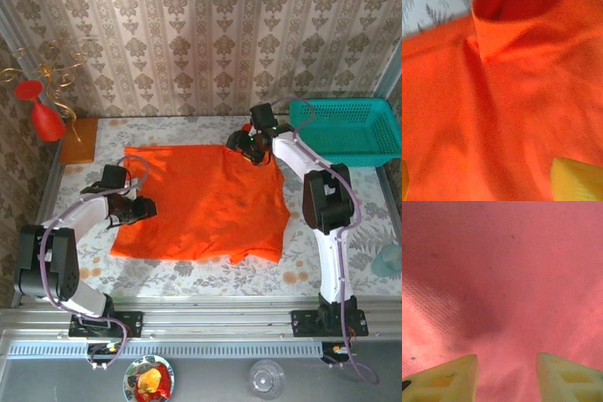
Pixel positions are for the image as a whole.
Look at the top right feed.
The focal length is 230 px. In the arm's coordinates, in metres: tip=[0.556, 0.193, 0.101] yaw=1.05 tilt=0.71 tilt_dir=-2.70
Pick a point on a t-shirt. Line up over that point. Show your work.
T-shirt: pixel (520, 131)
Going straight down, the gripper lands at: (541, 129)
Gap right in the image ~ -0.016 m
Gap up in the image ~ -0.004 m
Image right, in the arm's axes = (cos(yaw), sin(yaw)) = (cos(1.05), sin(1.05)) = (0.498, 0.867)
Image up, in the arm's axes = (-sin(yaw), cos(yaw)) = (-0.867, 0.498)
Move = gap right * image right + gap up * image up = -0.016 * (0.498, 0.867) + (-0.004) * (-0.867, 0.498) = (-0.004, -0.016) m
Target = tip + move = (0.556, 0.193) + (-0.004, -0.016) = (0.552, 0.177) m
Length of the move = sqrt((-0.004)**2 + (-0.016)**2) = 0.016 m
Already lined up (within 0.02 m)? 0.016 < 0.02, so yes
